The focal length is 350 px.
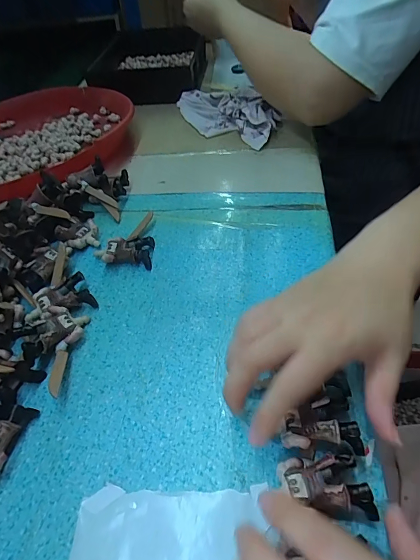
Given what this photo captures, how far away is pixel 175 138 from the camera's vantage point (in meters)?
0.511

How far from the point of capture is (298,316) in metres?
0.226

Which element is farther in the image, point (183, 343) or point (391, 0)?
point (391, 0)

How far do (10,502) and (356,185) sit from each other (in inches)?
22.84

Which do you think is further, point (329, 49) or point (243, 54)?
point (243, 54)

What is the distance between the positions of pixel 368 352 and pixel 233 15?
0.454 m

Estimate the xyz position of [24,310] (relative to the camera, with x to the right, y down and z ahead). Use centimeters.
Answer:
(-16.7, 2.8, 31.6)

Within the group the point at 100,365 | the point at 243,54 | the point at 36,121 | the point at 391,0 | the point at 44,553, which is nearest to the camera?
the point at 44,553

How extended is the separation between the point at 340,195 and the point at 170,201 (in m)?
0.312

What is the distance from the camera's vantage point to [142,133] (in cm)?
52.0

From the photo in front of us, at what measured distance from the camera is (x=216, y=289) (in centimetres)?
32.6

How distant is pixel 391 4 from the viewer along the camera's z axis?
0.360 m

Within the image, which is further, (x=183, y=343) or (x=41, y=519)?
(x=183, y=343)

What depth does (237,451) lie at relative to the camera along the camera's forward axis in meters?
0.234

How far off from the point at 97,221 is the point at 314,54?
0.982 feet

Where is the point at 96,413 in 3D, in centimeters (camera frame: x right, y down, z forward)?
(-8.3, 9.8, 25.7)

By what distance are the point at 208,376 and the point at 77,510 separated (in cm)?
11.8

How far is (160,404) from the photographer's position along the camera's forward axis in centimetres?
25.9

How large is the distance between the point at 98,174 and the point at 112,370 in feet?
0.841

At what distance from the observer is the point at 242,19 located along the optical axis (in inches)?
17.39

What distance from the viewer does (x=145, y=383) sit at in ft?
0.883

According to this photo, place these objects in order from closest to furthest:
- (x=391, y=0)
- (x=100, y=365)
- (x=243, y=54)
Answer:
1. (x=100, y=365)
2. (x=391, y=0)
3. (x=243, y=54)

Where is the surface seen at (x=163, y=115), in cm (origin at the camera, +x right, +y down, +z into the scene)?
(-7.3, -26.0, 55.7)
